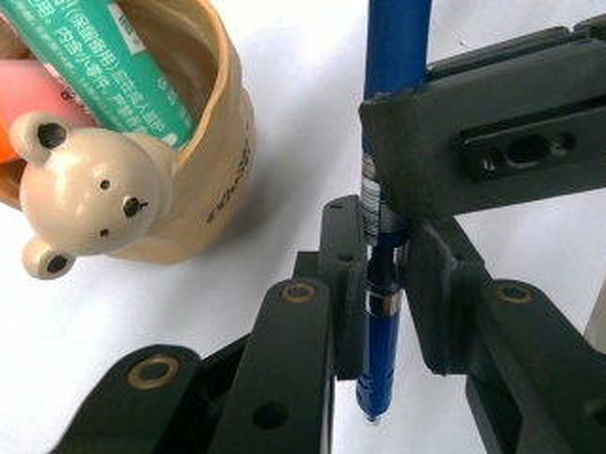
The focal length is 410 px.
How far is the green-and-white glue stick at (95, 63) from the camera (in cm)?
10.9
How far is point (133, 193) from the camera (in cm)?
8.6
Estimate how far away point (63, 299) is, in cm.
17.0
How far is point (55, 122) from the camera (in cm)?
7.9
